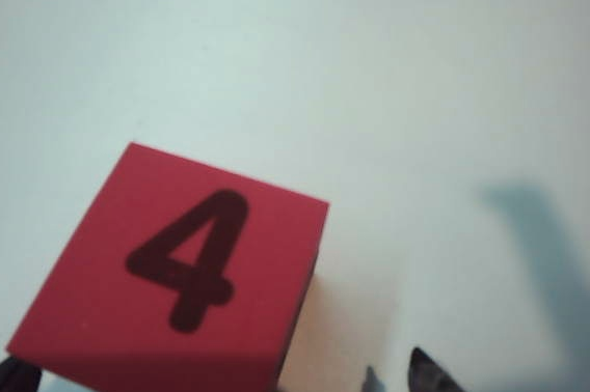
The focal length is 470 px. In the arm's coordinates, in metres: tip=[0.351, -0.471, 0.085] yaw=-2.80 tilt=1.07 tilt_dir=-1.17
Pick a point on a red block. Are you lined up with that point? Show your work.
Red block: pixel (168, 301)
Where the gripper would land if lowered vertically: (220, 364)
Gap right in the picture ≈ -0.007 m
Gap up in the picture ≈ 0.007 m
Picture right, in the arm's axes = (cos(yaw), sin(yaw)) = (cos(-2.80), sin(-2.80)) = (-0.942, -0.335)
Picture up, in the arm's axes = (-sin(yaw), cos(yaw)) = (0.335, -0.942)
Move = gap right * picture right + gap up * picture up = -0.007 * (-0.942, -0.335) + 0.007 * (0.335, -0.942) = (0.009, -0.004) m
Target = tip + move = (0.351, -0.471) + (0.009, -0.004) = (0.360, -0.475) m
Distance to move = sqrt(0.009^2 + (-0.004)^2) = 0.010 m
Lined up (within 0.02 m)? 0.010 < 0.02, so yes
